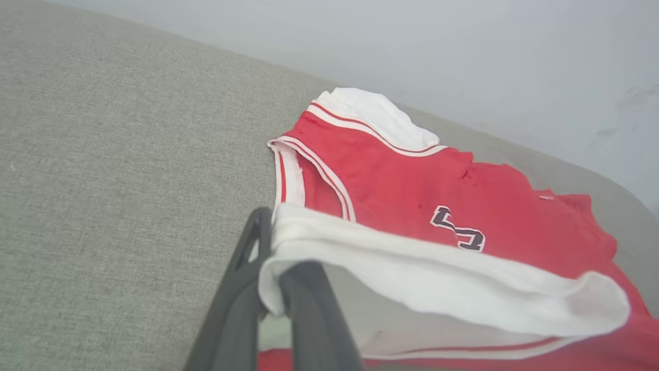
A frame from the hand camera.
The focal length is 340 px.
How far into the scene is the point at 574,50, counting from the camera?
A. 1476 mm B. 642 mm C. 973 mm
B.
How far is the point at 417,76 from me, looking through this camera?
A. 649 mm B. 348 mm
A.
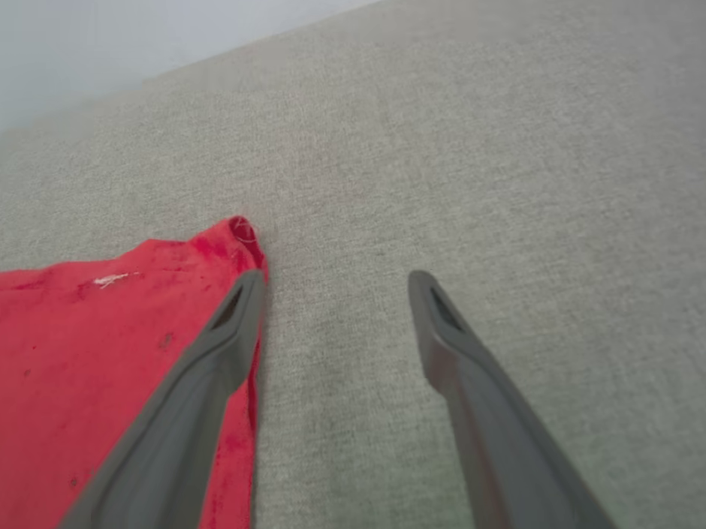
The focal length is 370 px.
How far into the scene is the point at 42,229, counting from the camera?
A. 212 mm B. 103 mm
A.
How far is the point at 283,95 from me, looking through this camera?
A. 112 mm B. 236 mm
B.
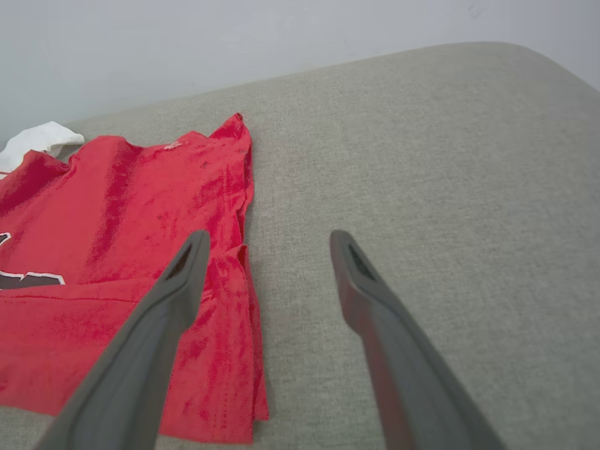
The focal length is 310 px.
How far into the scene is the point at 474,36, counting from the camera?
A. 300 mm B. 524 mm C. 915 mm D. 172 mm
B.
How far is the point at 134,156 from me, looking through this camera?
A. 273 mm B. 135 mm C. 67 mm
A.
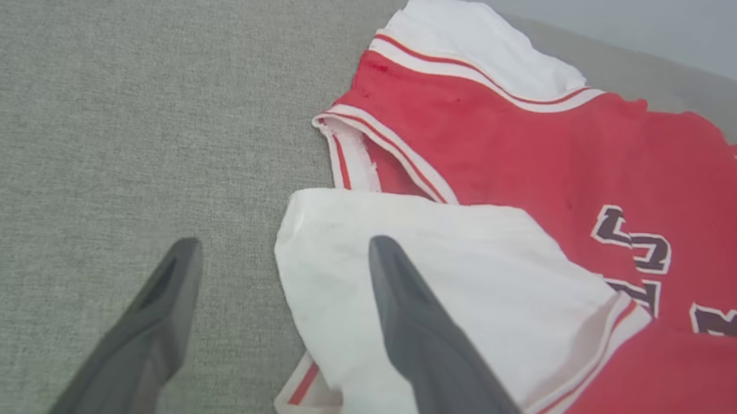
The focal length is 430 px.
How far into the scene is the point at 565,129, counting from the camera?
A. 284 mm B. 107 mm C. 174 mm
A.
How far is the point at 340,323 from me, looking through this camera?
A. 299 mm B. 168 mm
B.
